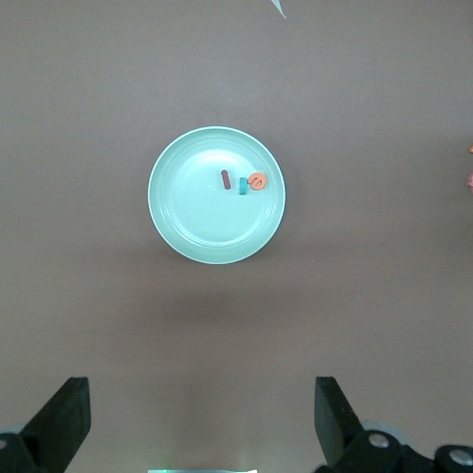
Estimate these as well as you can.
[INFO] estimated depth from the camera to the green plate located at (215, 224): 23 in.
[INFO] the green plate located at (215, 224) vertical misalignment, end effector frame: Up by 2 in.
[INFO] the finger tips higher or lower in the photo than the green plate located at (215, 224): Lower.
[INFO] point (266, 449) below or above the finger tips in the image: Below.
